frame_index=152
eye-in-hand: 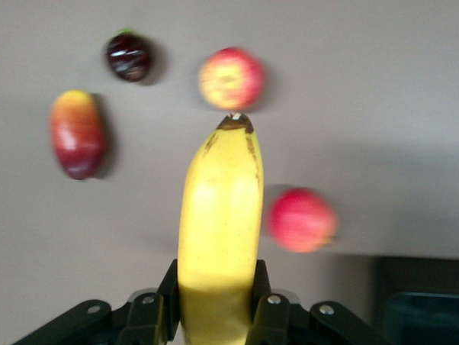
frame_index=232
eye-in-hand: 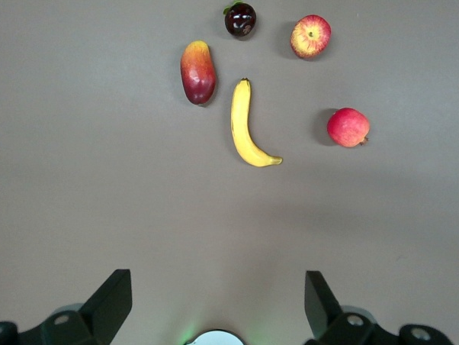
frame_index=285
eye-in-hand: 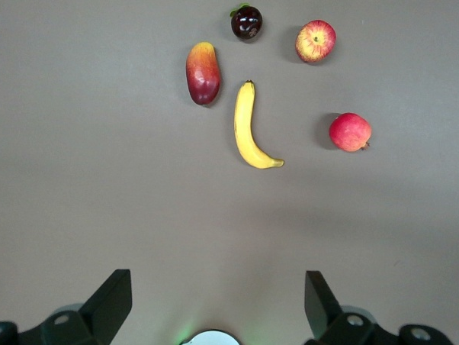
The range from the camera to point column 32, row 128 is 678 millimetres.
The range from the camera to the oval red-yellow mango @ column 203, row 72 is 578 millimetres.
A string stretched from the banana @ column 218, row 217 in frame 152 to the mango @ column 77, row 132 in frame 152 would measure 334 millimetres.
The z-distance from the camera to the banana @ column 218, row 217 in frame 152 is 121 millimetres.
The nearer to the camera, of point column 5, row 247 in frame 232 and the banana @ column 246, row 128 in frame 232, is the banana @ column 246, row 128 in frame 232.
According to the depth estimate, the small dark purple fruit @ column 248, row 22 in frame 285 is 561 millimetres from the camera.
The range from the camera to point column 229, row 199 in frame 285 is 680 millimetres.
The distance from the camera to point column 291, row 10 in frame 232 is 592 millimetres.
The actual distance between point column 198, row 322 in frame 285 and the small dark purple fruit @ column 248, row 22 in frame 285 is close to 701 millimetres.
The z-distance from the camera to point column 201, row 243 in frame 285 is 703 millimetres.
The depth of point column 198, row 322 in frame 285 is 744 millimetres.
